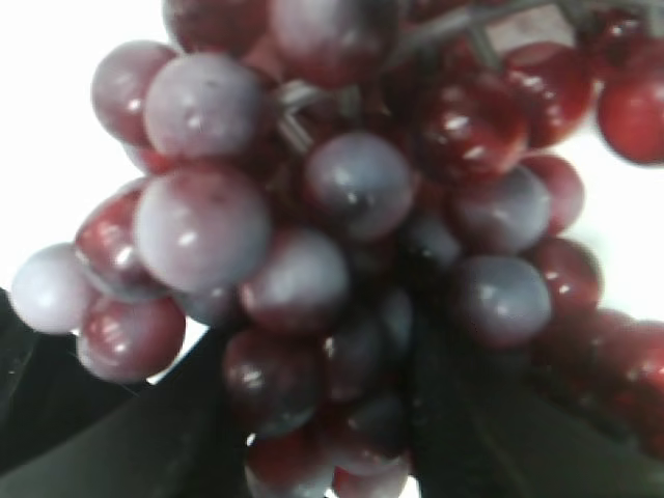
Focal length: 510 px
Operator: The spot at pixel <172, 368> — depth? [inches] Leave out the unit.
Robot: 3
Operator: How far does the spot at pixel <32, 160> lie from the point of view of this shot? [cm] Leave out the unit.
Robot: 13
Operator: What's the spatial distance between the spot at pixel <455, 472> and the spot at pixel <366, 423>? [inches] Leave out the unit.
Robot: 1
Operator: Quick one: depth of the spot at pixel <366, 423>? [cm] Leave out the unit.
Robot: 10
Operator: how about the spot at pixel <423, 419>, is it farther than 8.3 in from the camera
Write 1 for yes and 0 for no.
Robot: 0
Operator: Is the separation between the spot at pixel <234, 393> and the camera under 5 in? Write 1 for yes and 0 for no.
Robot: 1
